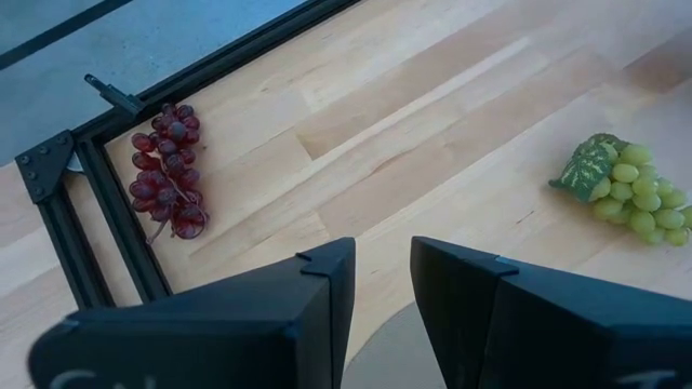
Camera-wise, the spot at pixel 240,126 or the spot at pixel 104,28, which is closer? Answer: Weighing the spot at pixel 240,126 against the spot at pixel 104,28 for camera distance, the nearer is the spot at pixel 240,126.
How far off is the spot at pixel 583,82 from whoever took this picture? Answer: The spot at pixel 583,82 has a depth from the camera of 0.389 m.
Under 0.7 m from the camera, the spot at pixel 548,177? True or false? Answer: true
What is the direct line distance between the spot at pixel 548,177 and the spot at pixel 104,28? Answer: The spot at pixel 548,177 and the spot at pixel 104,28 sit about 1.862 m from each other.
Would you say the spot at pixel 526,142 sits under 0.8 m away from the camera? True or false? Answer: true
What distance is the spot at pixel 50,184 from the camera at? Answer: The z-distance from the camera to the spot at pixel 50,184 is 0.358 m.
